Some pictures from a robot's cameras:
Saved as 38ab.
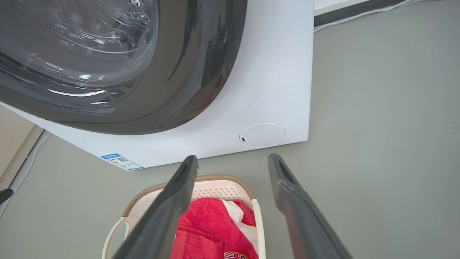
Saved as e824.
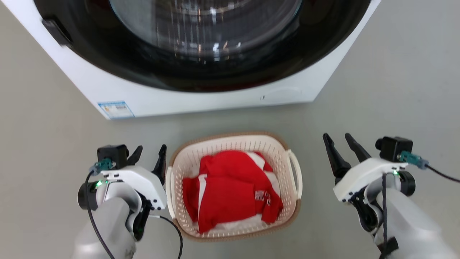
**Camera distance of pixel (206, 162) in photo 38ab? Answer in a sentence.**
The estimated depth of pixel (206, 162) in photo 38ab from the camera is 48.3 cm.

